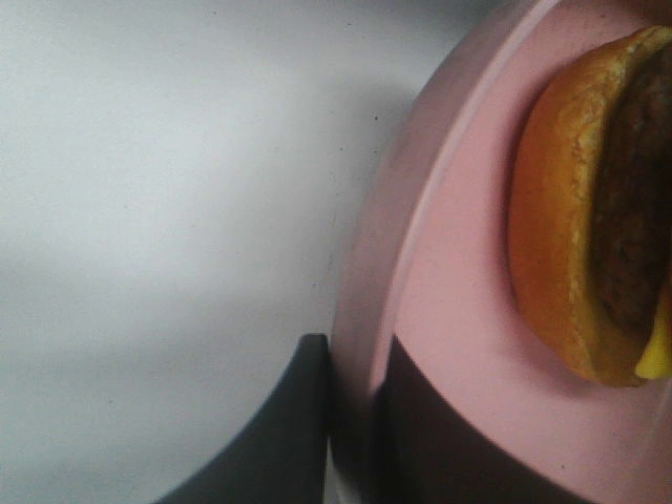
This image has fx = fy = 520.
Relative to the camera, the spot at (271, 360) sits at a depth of 22.1 cm.
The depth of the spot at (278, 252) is 21.2 cm.
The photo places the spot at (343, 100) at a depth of 22.0 cm.
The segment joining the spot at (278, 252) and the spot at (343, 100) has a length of 6.9 cm.
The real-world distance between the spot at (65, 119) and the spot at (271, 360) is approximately 12.1 cm.
